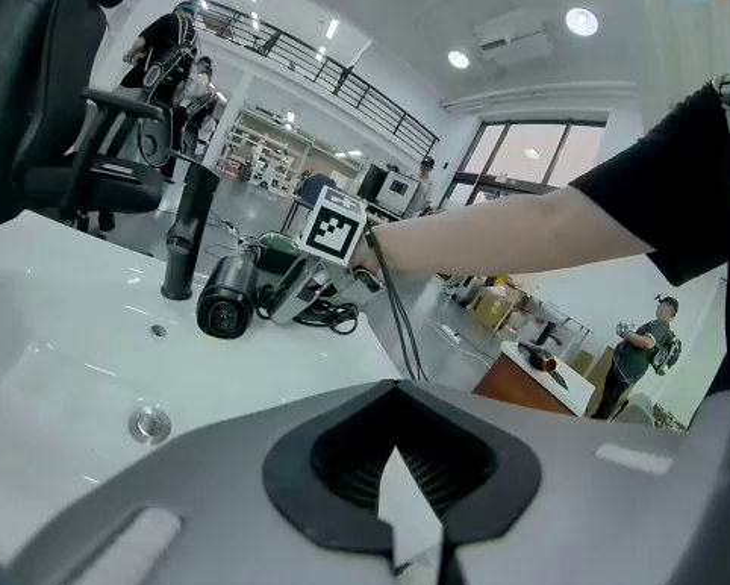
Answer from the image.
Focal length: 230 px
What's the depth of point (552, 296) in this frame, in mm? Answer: 2678 mm.
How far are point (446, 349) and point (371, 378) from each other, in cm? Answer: 169.6 cm.
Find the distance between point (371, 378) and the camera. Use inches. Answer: 13.7 in.
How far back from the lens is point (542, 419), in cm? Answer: 6.2 cm.
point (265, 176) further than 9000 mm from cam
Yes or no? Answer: No.
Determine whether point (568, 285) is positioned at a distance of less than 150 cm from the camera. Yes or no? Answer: No.
